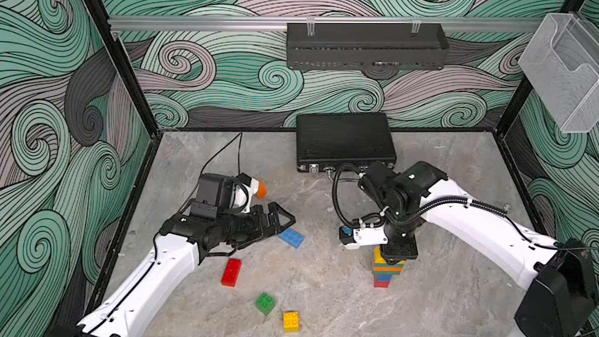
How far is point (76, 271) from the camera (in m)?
0.882
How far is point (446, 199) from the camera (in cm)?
54.7
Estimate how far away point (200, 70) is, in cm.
110.8
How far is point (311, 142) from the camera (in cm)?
112.4
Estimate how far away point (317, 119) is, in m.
1.209
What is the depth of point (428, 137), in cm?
122.3
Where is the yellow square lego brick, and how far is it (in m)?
(291, 320), 0.807 m
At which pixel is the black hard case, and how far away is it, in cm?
(322, 142), 113.4 cm
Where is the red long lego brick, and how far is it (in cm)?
(233, 266), 90.9 cm
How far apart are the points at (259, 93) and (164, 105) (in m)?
0.327
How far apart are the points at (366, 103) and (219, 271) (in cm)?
68.9
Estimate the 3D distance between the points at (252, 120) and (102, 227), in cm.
54.5
